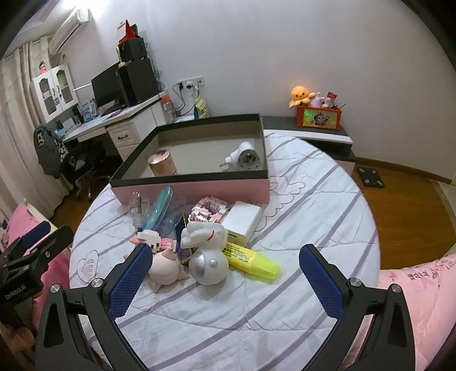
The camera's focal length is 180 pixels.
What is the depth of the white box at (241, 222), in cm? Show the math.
Real span ≈ 4.2 cm
Opposite edges: (226, 214), (255, 229)
Span in pixels = √((255 - 226)² + (229 - 214)²) = 33 px
Distance from the camera = focal length · real span / span in pixels = 180 · 4.2 / 33 = 22.9 cm
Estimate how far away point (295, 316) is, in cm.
13.8
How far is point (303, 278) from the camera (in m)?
0.167
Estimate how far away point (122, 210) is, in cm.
29.6
